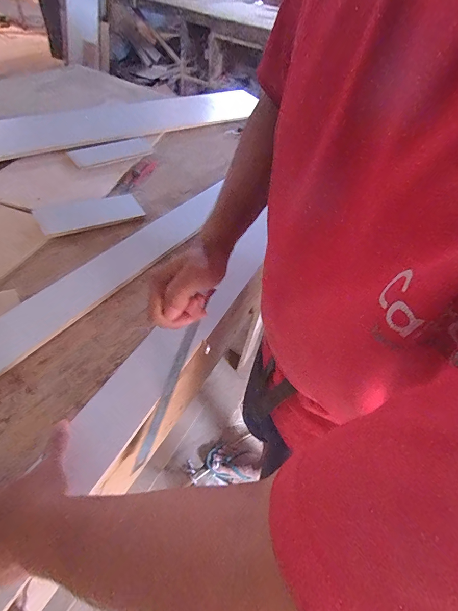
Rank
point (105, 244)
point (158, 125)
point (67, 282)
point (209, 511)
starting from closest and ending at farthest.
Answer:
1. point (209, 511)
2. point (67, 282)
3. point (105, 244)
4. point (158, 125)

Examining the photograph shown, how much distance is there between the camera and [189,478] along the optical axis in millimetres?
1084

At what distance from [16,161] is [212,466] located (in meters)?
1.08

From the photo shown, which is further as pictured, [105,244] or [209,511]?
[105,244]

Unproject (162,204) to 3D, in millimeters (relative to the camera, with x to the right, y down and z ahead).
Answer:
(-160, -245, 776)

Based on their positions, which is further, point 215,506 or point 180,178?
point 180,178

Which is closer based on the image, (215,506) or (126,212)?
(215,506)

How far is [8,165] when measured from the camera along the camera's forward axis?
76.4cm

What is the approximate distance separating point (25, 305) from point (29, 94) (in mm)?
1098

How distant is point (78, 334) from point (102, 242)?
0.23 metres

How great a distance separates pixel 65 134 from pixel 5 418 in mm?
981

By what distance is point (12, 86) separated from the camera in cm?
111.4

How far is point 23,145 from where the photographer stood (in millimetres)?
1032

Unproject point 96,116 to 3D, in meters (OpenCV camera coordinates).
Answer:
(-0.461, -0.660, 1.117)

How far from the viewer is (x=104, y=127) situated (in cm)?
115.7

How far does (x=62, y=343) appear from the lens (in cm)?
50.6

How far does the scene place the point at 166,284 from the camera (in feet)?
1.15

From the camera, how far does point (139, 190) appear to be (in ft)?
2.59

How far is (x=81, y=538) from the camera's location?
0.792 ft

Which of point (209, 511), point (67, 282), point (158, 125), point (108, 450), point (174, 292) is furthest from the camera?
point (158, 125)

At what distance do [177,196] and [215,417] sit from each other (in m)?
0.83

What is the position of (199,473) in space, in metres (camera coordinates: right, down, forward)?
(-0.102, 0.574, 1.099)

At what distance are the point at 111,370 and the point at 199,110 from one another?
128.6cm
